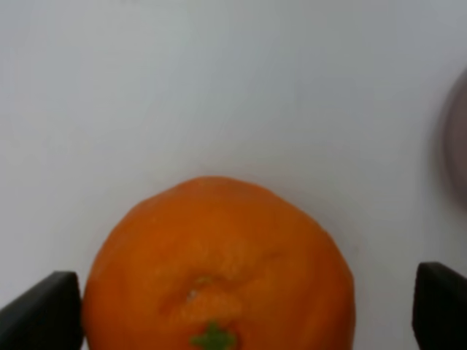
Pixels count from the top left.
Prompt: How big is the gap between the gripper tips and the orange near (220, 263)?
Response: About 2.8 centimeters from the orange near (220, 263).

